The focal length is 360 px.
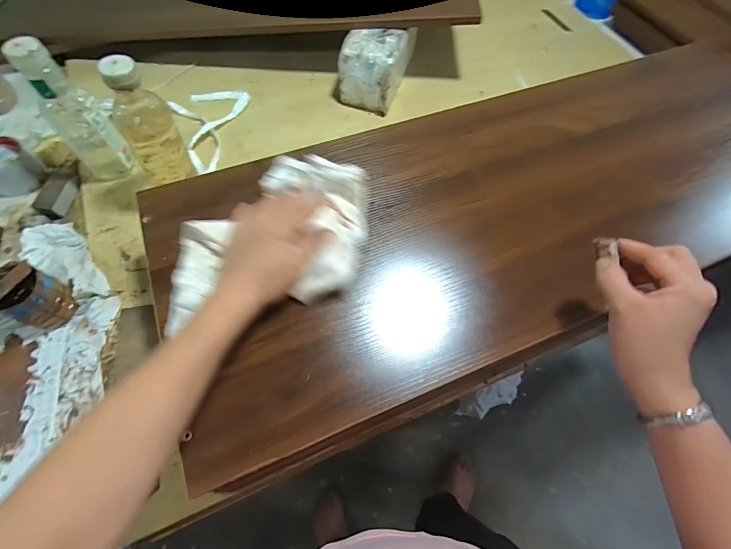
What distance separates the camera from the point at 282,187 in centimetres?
44.4

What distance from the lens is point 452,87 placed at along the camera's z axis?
757mm

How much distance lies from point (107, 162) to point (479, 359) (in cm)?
63.6

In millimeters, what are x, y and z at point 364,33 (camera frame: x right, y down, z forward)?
(-1, -435, 646)

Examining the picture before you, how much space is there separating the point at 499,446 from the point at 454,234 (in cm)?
112.0

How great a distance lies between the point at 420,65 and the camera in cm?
77.4

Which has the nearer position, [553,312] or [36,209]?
[553,312]

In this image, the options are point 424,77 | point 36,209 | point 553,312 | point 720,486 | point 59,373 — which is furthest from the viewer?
point 424,77

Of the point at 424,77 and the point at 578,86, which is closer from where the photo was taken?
the point at 578,86

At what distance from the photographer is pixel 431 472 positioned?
1.17 m

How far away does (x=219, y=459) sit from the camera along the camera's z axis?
31.2cm

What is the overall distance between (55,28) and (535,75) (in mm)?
1042

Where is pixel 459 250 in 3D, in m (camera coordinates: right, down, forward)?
(0.111, -0.028, 0.425)

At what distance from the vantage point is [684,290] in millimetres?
281

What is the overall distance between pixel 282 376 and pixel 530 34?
94.8 centimetres

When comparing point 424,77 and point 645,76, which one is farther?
point 424,77

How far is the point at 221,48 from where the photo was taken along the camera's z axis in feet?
3.01

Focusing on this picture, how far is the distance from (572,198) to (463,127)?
183mm

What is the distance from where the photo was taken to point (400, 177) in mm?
472

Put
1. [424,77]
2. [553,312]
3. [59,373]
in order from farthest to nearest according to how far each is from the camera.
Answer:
1. [424,77]
2. [59,373]
3. [553,312]

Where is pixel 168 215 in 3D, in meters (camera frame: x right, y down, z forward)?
(-0.238, -0.071, 0.432)

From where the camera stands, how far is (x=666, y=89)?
22.78 inches

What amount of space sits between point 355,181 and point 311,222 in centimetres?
8.4
